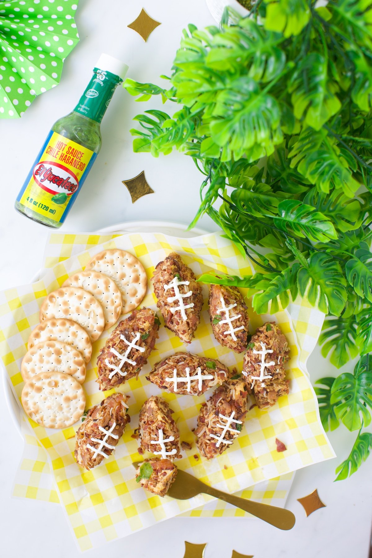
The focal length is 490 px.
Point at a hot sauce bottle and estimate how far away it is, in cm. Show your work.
Location: (69, 149)
Edges: (34, 220), (115, 59)
Apparent span = √((115 - 34)² + (220 - 59)²) = 180 px
Actual span ≈ 15.8 cm
Distance = focal length · actual span / apparent span = 490 · 15.8 / 180 = 43.0 cm
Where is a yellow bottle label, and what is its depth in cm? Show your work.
Location: (55, 177)
Edges: (39, 214), (73, 142)
Apparent span = √((73 - 39)² + (214 - 142)²) = 80 px
Actual span ≈ 7.1 cm
Distance = focal length · actual span / apparent span = 490 · 7.1 / 80 = 43.5 cm
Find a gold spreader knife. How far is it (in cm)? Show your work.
Location: (250, 506)
Edges: (134, 466), (294, 521)
Apparent span = √((294 - 134)² + (521 - 466)²) = 169 px
Actual span ≈ 16.1 cm
Distance = focal length · actual span / apparent span = 490 · 16.1 / 169 = 46.7 cm
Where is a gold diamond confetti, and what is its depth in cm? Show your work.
Location: (144, 24)
Edges: (129, 27), (159, 22)
Apparent span = √((159 - 129)² + (27 - 22)²) = 30 px
Actual span ≈ 2.9 cm
Distance = focal length · actual span / apparent span = 490 · 2.9 / 30 = 47.4 cm
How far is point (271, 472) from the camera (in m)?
0.463
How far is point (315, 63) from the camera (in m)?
0.276
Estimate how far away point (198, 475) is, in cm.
47.2
